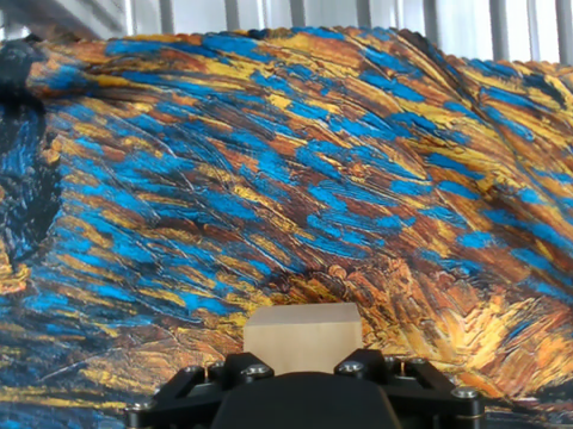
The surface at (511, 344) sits 323 mm from the camera.
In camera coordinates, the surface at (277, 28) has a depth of 316 mm.
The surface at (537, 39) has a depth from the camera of 327 mm.
